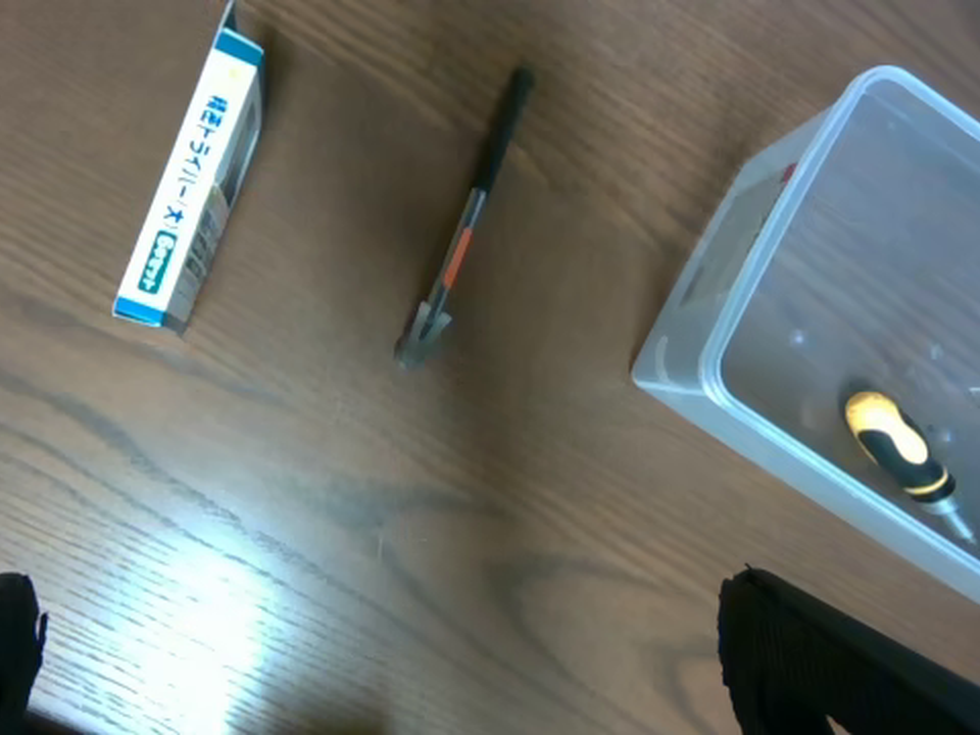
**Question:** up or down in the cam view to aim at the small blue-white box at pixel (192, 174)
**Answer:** up

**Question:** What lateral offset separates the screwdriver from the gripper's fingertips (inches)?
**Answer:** 11.7 right

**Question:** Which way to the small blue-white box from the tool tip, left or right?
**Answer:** left

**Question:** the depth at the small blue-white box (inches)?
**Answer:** 11.3

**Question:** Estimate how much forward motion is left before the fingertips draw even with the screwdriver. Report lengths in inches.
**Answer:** 10.1

